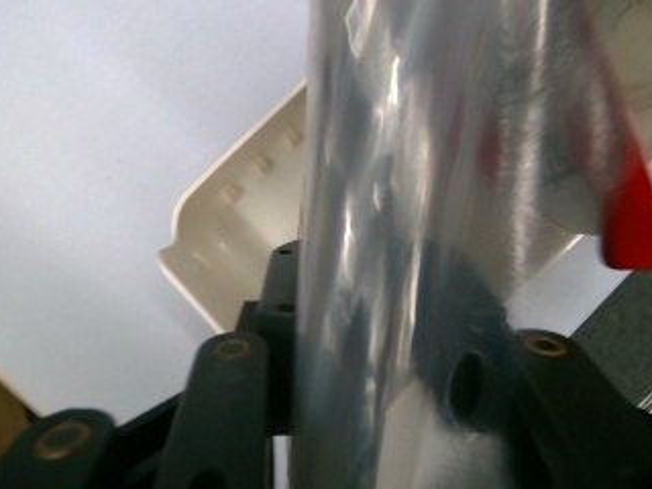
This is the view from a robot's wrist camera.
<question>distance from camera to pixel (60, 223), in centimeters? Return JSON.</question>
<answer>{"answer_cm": 28.0}</answer>
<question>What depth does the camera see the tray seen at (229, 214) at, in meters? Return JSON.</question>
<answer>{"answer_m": 0.278}</answer>
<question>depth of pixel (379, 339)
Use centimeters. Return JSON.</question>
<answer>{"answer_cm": 7.5}</answer>
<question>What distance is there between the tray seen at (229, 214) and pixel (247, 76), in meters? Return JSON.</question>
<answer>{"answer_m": 0.089}</answer>
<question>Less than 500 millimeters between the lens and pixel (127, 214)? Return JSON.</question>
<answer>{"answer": true}</answer>
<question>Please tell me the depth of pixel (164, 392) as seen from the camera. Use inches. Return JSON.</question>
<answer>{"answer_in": 11.3}</answer>
